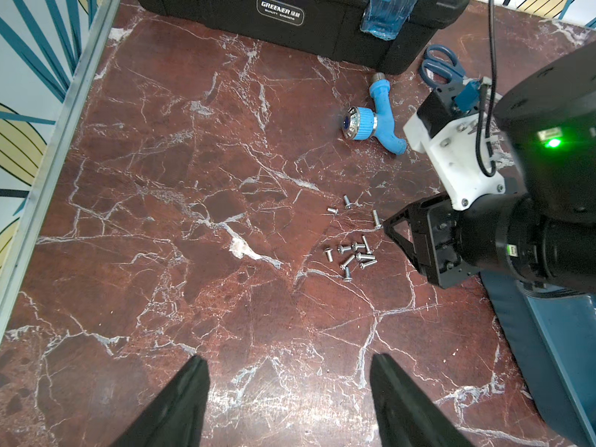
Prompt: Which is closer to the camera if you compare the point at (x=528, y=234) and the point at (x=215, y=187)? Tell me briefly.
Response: The point at (x=528, y=234) is closest.

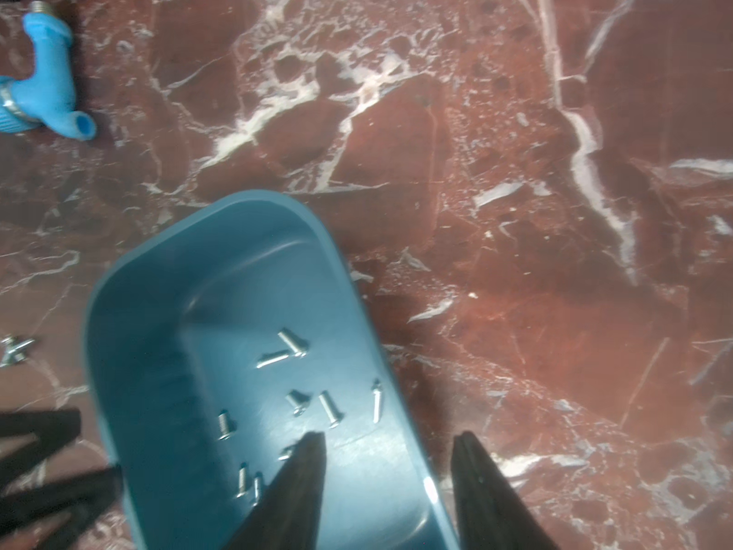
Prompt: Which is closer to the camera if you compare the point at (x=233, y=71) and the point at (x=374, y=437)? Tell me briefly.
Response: The point at (x=374, y=437) is closest.

